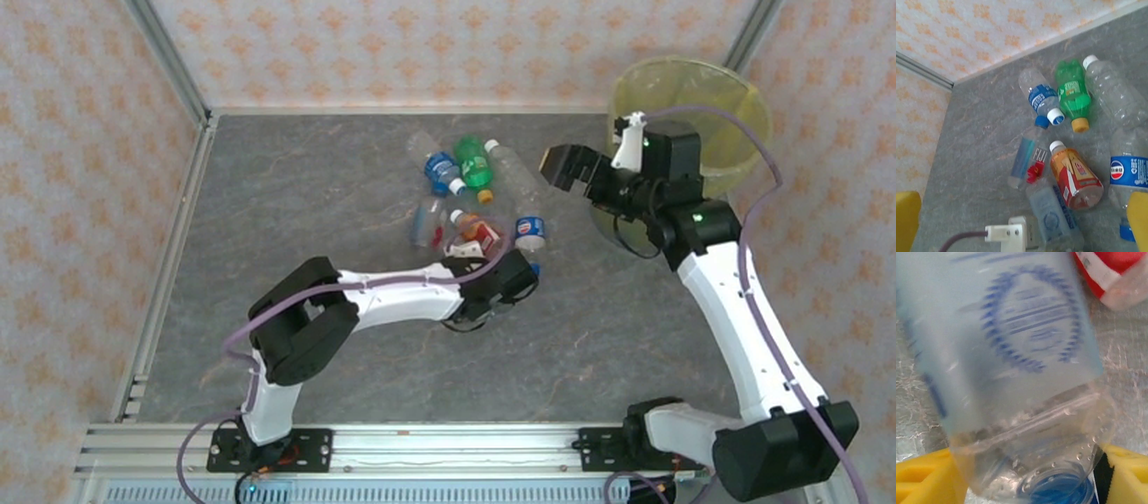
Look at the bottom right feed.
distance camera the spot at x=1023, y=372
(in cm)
approximately 6.1 cm
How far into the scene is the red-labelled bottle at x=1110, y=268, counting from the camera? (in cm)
approximately 6.9 cm
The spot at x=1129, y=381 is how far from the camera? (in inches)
approximately 4.9 in
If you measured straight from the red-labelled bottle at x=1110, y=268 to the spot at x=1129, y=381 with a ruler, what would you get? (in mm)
approximately 78 mm
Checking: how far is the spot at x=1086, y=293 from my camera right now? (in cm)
approximately 11.7 cm
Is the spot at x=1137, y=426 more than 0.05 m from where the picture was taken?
yes
